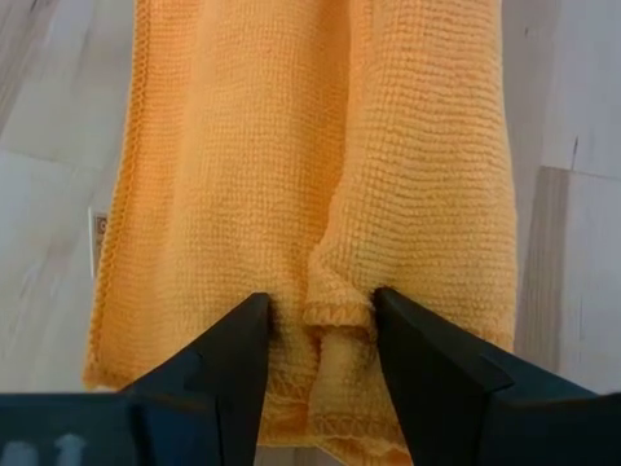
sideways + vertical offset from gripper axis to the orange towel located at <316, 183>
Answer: Go 1 mm to the left and 31 mm up.
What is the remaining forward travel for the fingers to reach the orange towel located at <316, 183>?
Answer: About 13 mm, forward only.
